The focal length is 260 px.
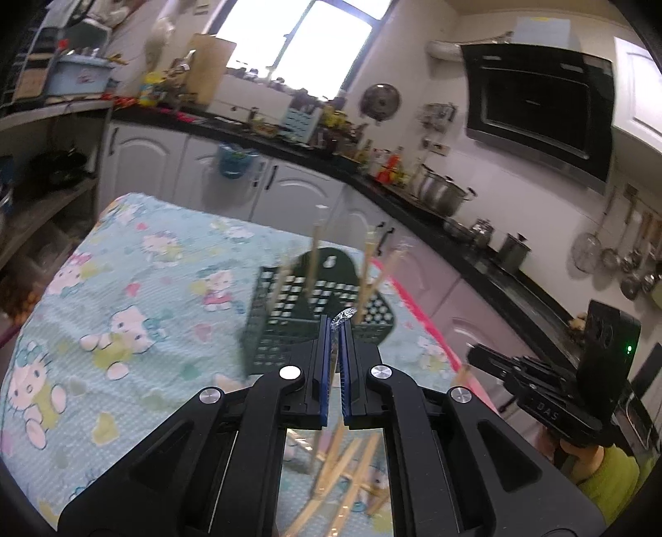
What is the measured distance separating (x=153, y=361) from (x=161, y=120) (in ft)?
3.452

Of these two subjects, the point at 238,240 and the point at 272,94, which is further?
the point at 272,94

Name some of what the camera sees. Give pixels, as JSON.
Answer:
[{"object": "green perforated utensil basket", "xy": [289, 318]}]

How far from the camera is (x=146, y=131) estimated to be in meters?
0.781

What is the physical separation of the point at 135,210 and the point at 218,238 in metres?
0.219

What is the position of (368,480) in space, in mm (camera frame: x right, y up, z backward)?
(43, -247, -209)

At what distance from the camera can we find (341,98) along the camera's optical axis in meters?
1.516

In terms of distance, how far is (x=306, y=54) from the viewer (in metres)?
1.328

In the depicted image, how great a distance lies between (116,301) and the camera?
10.17 inches

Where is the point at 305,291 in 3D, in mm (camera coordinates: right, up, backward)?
(-31, -35, -311)

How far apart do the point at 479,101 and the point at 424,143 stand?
1.914 ft

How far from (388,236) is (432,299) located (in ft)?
1.060

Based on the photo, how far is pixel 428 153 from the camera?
1529mm

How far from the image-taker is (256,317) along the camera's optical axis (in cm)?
27.1

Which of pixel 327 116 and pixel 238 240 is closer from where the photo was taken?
pixel 238 240

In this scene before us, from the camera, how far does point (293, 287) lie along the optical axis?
1.049ft

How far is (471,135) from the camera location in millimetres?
1187

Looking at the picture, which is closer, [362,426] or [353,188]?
[362,426]
